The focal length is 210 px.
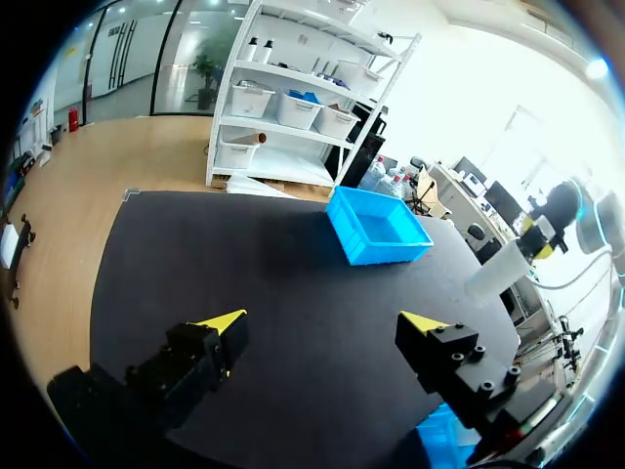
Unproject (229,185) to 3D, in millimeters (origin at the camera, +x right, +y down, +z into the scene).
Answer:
(-644, -370, 1296)

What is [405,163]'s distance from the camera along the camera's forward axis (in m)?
2.27

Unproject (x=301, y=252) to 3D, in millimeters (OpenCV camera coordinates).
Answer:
(-37, 26, 373)

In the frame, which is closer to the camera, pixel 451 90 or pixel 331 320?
pixel 331 320

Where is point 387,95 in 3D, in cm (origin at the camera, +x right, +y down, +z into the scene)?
(48.3, -105.5, 119.3)

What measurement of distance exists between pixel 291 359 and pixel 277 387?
0.149 feet

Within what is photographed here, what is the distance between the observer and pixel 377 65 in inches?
50.21

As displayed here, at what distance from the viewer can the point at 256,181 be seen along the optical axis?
4.656 feet

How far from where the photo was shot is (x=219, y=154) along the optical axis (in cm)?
130.1

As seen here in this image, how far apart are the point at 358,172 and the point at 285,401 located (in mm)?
1891

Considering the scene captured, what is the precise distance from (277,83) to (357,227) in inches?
60.34

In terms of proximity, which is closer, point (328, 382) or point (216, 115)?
point (328, 382)

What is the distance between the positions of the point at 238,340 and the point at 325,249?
0.32 m

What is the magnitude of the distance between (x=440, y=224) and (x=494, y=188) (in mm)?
2057

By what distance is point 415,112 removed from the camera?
176.1 cm

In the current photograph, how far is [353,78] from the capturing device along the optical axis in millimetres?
1096

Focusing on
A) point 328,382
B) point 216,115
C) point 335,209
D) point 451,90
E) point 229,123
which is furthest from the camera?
point 451,90

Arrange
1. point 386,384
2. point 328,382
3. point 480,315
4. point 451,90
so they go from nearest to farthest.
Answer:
point 328,382 < point 386,384 < point 480,315 < point 451,90

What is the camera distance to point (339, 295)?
34.2 centimetres

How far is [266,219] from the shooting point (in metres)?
0.39

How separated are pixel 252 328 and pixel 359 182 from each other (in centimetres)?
190.8

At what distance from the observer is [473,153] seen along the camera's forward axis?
231.9cm

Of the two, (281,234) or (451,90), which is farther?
(451,90)
